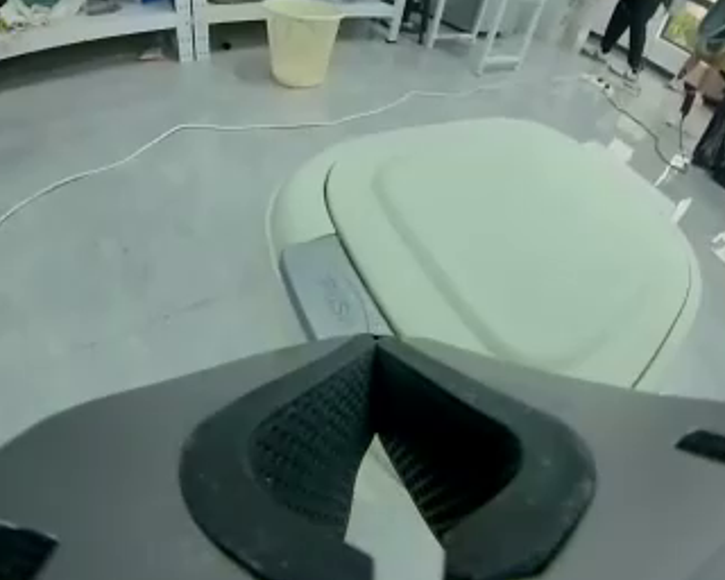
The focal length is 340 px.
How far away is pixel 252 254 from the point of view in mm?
624

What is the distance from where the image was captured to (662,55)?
272.0 cm

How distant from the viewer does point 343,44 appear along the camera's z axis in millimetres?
1277

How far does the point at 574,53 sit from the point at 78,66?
3.487m

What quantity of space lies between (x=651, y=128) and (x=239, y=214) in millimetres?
2171

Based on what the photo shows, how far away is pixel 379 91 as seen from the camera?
1.063 metres

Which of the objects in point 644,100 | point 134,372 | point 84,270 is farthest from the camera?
point 644,100

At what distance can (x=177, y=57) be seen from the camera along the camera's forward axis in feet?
3.192

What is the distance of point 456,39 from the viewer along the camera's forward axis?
153.0cm

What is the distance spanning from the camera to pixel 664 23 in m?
2.526

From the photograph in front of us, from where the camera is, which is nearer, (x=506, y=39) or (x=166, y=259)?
(x=166, y=259)

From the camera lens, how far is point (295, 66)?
2.975 feet

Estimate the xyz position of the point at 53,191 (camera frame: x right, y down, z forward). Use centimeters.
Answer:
(-68.3, -16.3, 58.7)

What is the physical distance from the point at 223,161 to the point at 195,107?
282mm

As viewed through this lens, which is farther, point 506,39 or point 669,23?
point 669,23

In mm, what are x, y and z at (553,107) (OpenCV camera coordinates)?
(903, -788, 1292)

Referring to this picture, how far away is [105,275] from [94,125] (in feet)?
1.690

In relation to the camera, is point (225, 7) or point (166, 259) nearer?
point (166, 259)

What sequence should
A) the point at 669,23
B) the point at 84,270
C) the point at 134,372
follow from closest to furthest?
1. the point at 134,372
2. the point at 84,270
3. the point at 669,23

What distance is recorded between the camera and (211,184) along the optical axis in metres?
0.695

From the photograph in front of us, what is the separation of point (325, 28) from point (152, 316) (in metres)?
0.896

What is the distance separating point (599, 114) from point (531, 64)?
0.587 m

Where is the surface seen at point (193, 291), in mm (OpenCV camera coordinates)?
(-285, 13, 564)
